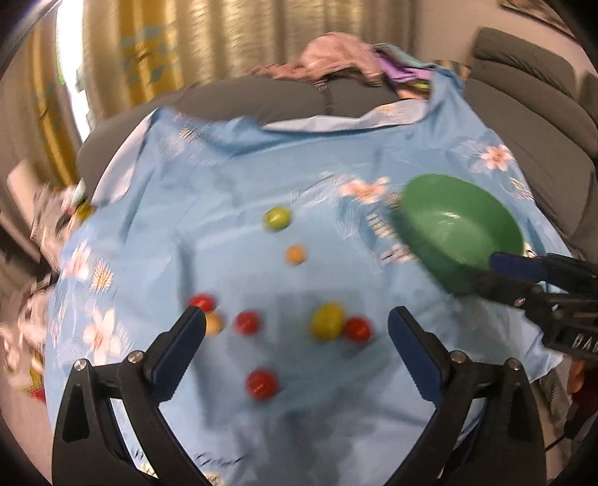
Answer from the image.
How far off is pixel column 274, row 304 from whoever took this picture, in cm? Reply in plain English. The depth of pixel column 274, row 304 is 26.2 cm.
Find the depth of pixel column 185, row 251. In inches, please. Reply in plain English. Pixel column 185, row 251 lies at roughly 12.0 in from the camera.
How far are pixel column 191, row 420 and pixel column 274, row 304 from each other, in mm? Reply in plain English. Taking depth into account, pixel column 191, row 420 and pixel column 274, row 304 are 166 mm apart.
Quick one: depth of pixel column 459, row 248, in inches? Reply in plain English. The depth of pixel column 459, row 248 is 11.9 in.
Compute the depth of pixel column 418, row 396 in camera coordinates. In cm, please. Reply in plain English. Pixel column 418, row 396 lies at roughly 17.0 cm from the camera.
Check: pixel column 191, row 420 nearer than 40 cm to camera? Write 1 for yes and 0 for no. 1
